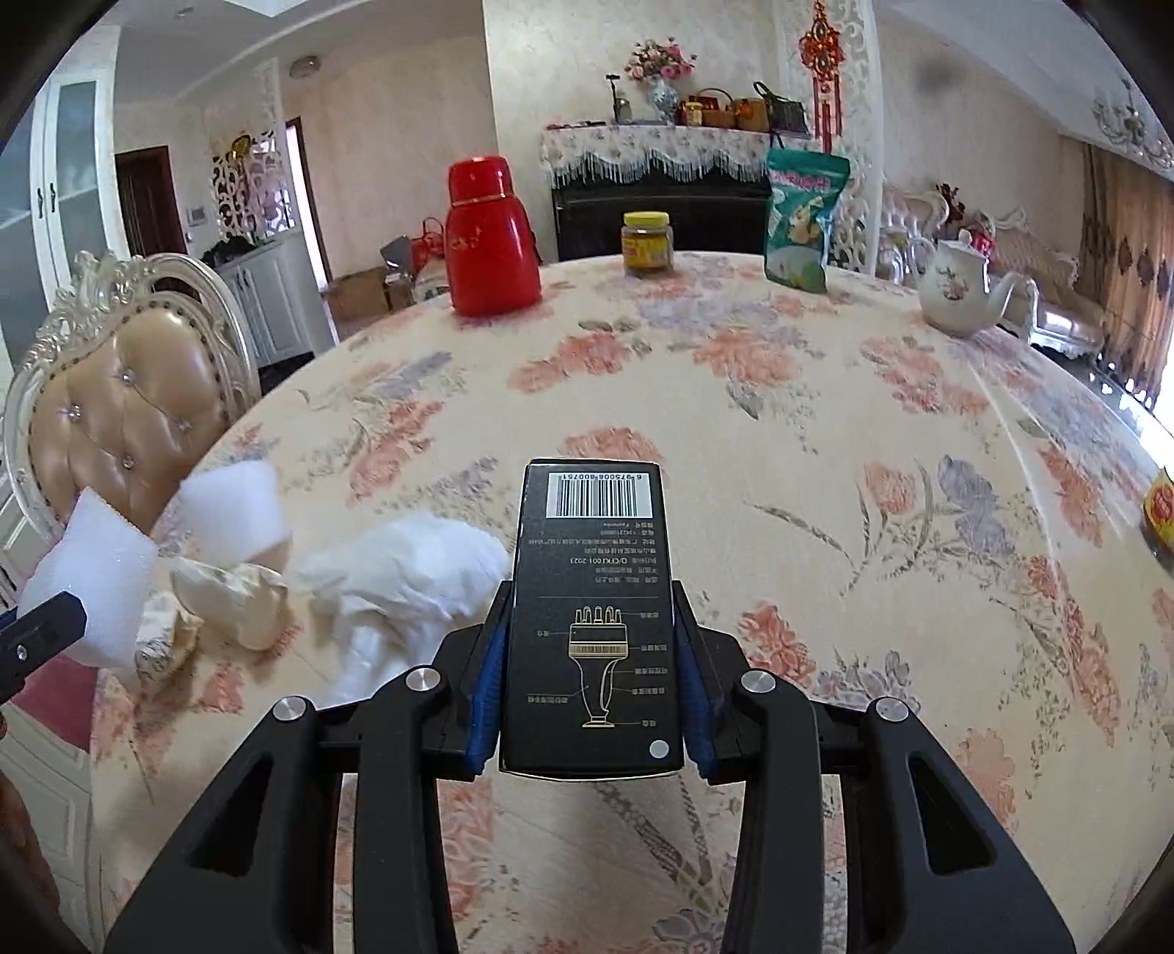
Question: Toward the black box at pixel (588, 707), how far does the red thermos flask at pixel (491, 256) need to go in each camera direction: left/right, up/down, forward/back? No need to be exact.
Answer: 13 centimeters right, then 36 centimeters down, then 47 centimeters back

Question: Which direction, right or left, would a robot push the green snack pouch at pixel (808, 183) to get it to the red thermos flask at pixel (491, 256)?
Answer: left

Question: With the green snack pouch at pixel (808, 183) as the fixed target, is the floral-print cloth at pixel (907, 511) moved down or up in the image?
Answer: up

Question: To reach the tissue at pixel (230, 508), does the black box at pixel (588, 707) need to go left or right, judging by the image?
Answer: left

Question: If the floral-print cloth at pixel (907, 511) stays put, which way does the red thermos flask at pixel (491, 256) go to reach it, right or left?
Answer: right

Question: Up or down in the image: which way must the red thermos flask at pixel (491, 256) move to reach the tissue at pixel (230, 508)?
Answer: down

